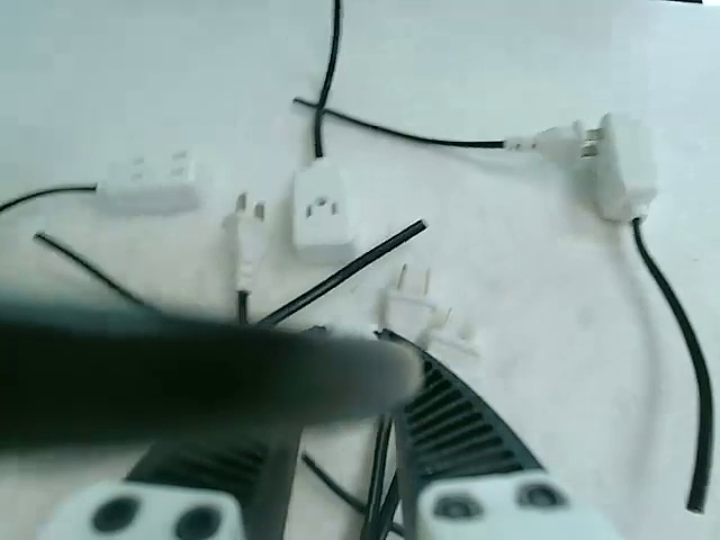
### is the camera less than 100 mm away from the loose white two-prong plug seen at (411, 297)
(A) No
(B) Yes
A

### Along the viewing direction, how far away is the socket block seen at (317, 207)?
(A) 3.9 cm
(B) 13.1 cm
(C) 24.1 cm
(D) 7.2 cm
C

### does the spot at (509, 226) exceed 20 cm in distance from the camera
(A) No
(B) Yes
B

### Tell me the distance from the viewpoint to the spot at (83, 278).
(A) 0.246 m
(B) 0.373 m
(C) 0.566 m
A

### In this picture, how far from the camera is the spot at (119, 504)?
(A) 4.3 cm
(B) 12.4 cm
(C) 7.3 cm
C

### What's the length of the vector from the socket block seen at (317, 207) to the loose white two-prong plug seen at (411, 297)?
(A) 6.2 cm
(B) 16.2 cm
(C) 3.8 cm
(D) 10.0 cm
A

